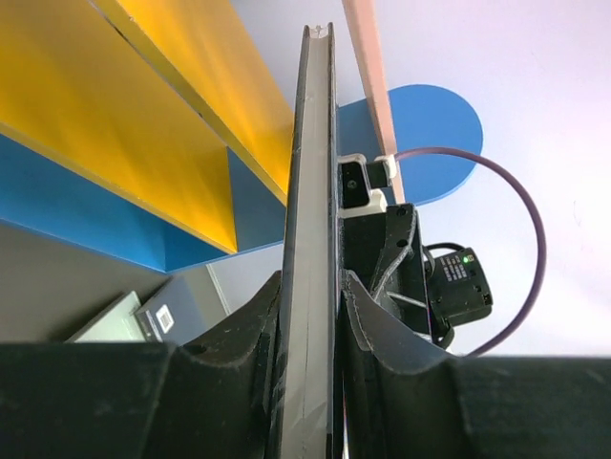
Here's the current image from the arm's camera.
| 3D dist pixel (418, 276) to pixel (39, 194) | 0.428 meters |
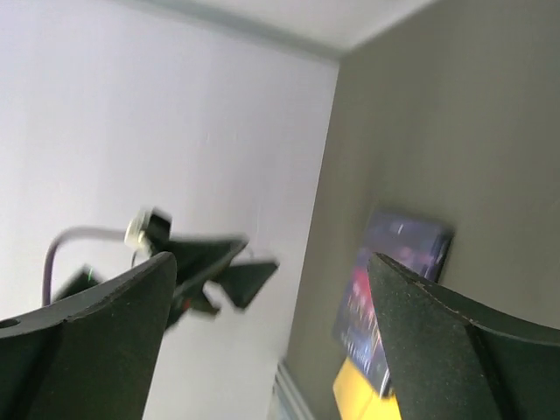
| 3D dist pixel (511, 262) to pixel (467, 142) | 0.147 meters |
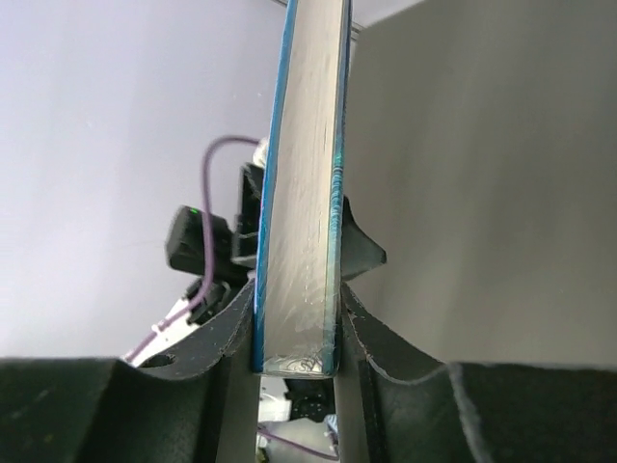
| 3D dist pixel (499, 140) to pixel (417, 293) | 0.263 meters |
